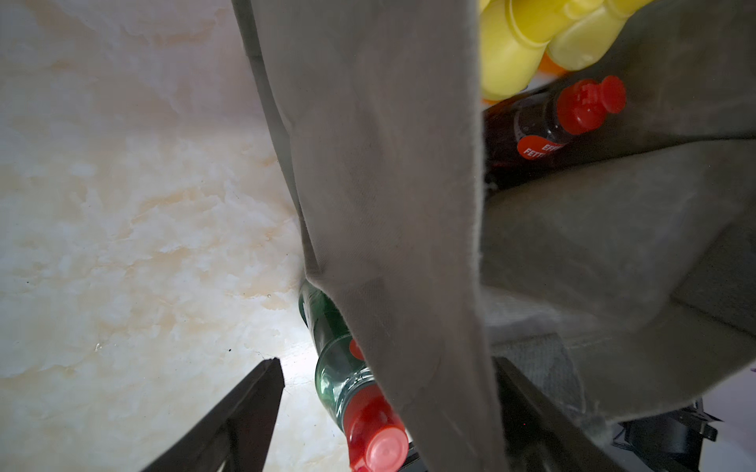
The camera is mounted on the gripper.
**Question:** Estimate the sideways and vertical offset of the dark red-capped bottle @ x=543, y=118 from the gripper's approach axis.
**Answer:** Right 11.6cm / up 6.7cm

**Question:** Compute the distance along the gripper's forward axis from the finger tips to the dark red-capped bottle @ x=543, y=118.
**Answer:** 13.8cm

